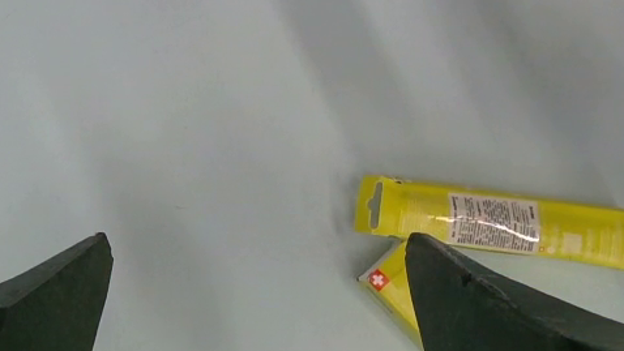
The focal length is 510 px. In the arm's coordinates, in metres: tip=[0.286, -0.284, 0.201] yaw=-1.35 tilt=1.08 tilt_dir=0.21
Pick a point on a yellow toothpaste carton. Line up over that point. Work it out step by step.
Yellow toothpaste carton: at (396, 208)
Where the gripper would land: (260, 269)
Gap right in the image ≈ 0.081 m
Gap up in the image ≈ 0.034 m
Image right, in the arm's axes = (cos(yaw), sin(yaw)) = (cos(-1.35), sin(-1.35)) = (0.219, -0.976)
Image up, in the arm's axes = (-sin(yaw), cos(yaw)) = (0.976, 0.219)
Move = gap right × image right + gap up × image up = 0.081 × (0.219, -0.976) + 0.034 × (0.976, 0.219) = (0.051, -0.072) m
Goal = tip + move = (0.286, -0.284) + (0.051, -0.072) = (0.337, -0.356) m
Length of the move = √(0.051² + (-0.072)²) = 0.088 m
Lined up to begin with (within 0.02 m)? 0.088 ≥ 0.02, so no
